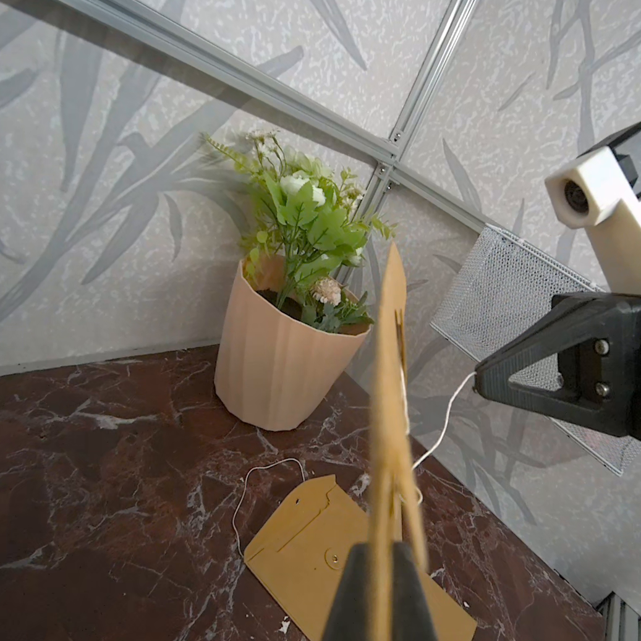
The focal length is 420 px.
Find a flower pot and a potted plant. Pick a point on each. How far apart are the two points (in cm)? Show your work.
Flower pot: at (282, 363), depth ≈ 53.1 cm
Potted plant: at (294, 324), depth ≈ 50.3 cm
Gap in the image plane ≈ 5.1 cm
Depth gap = 53.1 - 50.3 = 2.8 cm
Distance = sqrt(gap in the image plane^2 + depth gap^2) = sqrt(5.1^2 + 2.8^2) = 5.8 cm
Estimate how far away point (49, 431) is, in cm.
44.3
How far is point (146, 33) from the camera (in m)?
0.395
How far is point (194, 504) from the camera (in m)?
0.456
